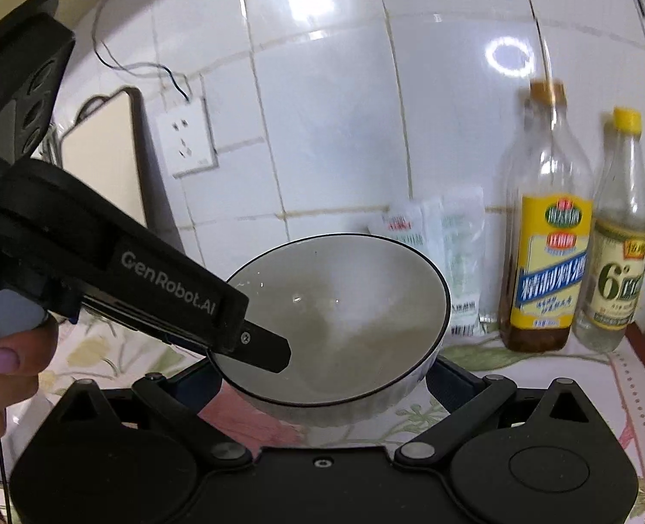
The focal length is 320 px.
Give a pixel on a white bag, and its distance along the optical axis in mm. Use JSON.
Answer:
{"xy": [452, 263], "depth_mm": 300}

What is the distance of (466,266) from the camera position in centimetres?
29.8

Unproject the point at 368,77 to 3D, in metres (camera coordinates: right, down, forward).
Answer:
(0.049, -0.195, 0.295)

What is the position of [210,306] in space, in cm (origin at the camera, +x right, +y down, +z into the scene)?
(-3.5, 1.4, 9.5)

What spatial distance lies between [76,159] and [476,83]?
62.8 centimetres

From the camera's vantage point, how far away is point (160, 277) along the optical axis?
81mm

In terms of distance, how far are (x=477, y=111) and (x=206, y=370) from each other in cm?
32.3

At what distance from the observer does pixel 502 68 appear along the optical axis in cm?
24.5

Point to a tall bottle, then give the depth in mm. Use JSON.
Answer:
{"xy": [544, 238], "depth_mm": 235}

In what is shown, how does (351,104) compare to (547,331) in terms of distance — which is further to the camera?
(351,104)

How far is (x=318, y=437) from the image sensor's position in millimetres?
218

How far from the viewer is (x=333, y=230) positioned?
0.372 metres

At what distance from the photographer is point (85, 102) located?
402 millimetres

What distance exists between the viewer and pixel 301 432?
22.4 cm

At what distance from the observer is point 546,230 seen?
0.762ft

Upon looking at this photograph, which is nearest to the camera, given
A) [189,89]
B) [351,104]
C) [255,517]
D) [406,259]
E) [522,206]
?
[255,517]

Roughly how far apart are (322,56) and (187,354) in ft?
1.224

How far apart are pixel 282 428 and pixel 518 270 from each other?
0.251 meters

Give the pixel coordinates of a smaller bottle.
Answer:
[618,255]

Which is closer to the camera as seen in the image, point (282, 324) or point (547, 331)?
point (282, 324)
